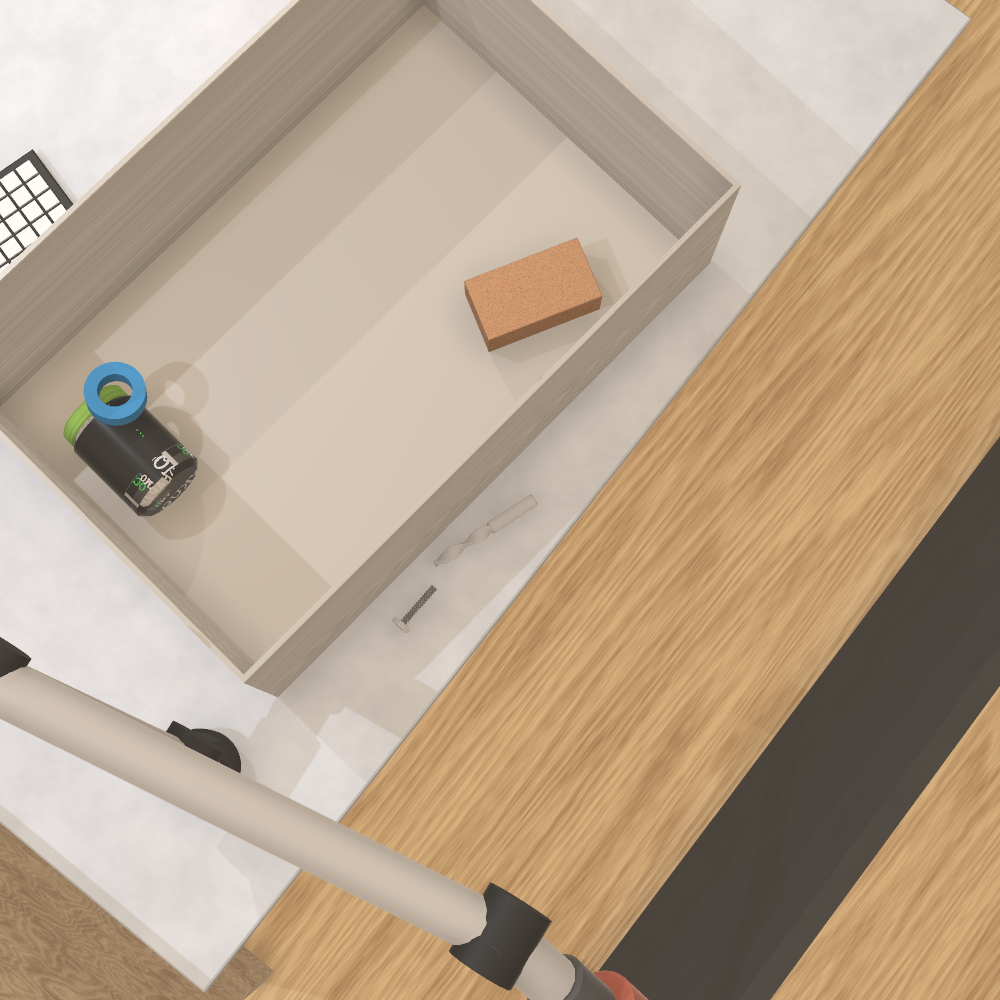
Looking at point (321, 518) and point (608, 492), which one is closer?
point (321, 518)

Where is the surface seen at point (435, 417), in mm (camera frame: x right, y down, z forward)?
(-63, -81, 1643)

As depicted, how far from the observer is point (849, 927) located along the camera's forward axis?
230.2 centimetres

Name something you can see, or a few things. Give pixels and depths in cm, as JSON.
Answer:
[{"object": "box", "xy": [533, 294], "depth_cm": 161.7}]

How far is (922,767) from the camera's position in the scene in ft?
4.597

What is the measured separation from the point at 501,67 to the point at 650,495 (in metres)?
0.863

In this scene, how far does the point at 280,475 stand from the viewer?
1633mm

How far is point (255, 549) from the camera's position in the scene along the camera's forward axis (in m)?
1.621

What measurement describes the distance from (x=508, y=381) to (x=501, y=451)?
0.450 ft

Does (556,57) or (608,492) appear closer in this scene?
(556,57)

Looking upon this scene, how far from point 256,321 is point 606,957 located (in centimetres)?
109.1

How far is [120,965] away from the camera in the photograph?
1730 mm

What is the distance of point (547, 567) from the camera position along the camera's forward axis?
7.824ft

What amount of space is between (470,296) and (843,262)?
39.70 inches

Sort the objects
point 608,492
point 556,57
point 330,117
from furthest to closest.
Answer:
point 608,492 > point 330,117 > point 556,57

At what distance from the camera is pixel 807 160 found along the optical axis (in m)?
1.692

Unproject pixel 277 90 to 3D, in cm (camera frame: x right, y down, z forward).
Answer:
(-21.1, -38.7, 159.3)

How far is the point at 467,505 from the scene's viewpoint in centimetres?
162.4
